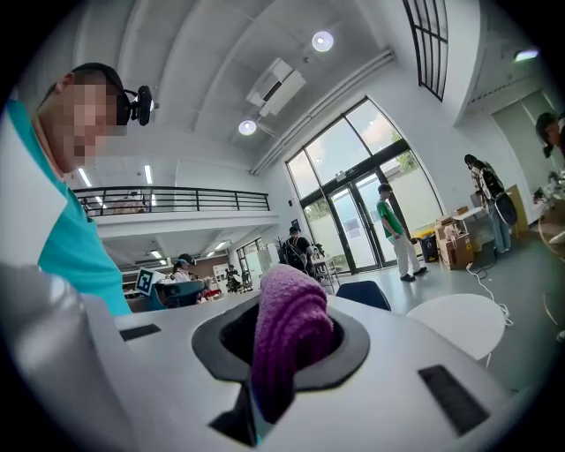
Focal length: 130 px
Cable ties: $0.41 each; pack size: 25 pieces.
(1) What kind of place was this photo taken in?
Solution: A large, high-ceilinged indoor workspace
(2) Estimate the camera's range to the spot at pixel (305, 226).
Solution: 4.39m.
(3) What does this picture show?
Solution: A fisheye view from a gripper holding a purple fabric item over a light table, with several people around a large, bright room.
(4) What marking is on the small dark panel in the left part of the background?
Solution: It has a white, blocky square pattern like a printed code marker.
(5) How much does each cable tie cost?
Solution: $0.41
